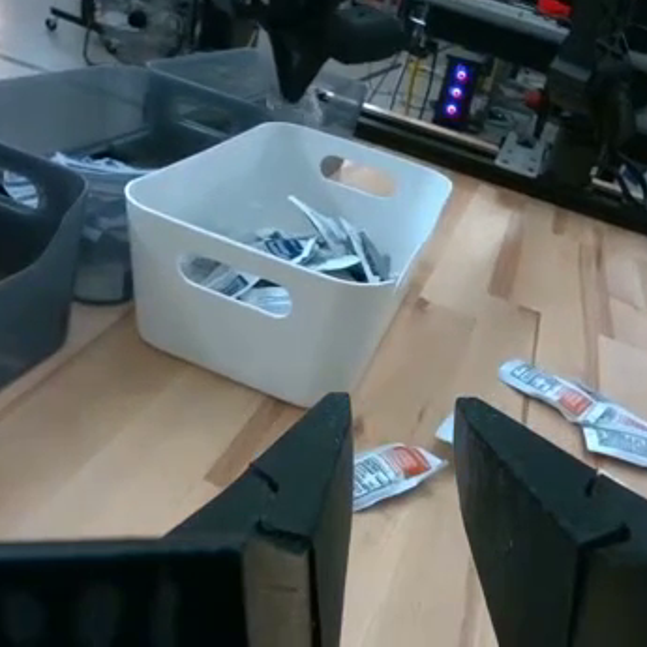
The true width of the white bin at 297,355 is 13.8 centimetres.
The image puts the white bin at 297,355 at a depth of 28.0 centimetres.
